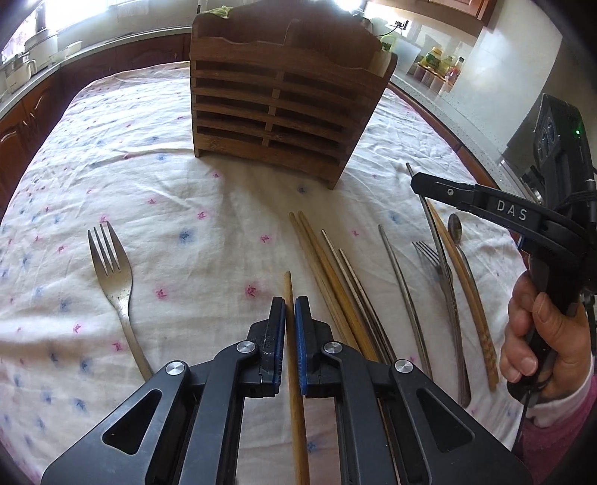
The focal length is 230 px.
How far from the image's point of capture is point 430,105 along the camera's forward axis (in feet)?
1.524

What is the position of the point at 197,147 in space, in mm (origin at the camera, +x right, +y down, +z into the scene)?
(-85, -92, 192)

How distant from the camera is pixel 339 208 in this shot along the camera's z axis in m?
0.202

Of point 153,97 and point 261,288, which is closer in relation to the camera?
point 261,288

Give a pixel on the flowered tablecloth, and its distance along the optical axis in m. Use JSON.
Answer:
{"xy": [168, 194], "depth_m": 0.168}

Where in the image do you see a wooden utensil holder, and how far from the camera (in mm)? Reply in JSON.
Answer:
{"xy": [284, 97], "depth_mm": 147}

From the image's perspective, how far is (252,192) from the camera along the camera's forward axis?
0.614ft

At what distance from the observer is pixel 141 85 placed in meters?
0.278

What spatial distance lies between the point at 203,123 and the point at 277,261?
0.133 metres

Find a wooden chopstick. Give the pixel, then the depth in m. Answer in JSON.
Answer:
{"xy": [288, 287], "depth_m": 0.141}

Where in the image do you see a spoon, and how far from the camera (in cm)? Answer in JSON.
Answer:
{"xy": [454, 228], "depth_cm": 21.9}

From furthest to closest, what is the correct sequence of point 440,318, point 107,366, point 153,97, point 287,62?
point 153,97 → point 440,318 → point 287,62 → point 107,366

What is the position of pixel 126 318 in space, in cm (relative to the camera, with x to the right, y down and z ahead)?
(-9.9, 4.6, 11.2)

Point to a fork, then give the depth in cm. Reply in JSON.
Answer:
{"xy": [433, 257], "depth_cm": 19.9}

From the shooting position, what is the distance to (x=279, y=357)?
0.242 feet

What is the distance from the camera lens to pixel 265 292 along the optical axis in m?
0.145

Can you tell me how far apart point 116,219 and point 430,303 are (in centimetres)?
27.0

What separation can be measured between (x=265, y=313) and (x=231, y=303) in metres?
0.022

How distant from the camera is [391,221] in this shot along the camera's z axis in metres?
0.210

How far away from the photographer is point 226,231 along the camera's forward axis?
16.2 centimetres

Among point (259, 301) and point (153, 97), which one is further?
point (153, 97)

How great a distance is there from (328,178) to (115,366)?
22.3cm
